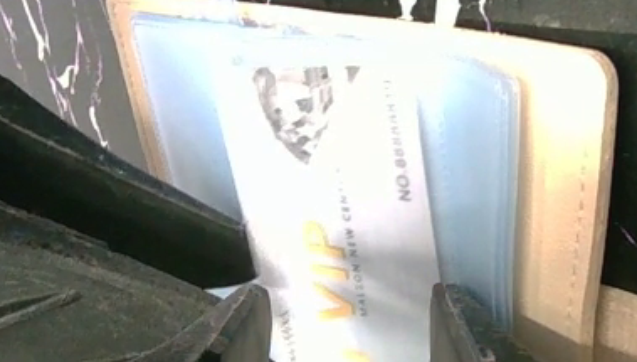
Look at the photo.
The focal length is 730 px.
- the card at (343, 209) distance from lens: 15.7 cm
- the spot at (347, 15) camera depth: 14.5 cm
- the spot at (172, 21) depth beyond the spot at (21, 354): 2.6 cm
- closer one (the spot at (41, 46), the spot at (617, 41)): The spot at (617, 41)
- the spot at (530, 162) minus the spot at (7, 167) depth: -6.1 cm
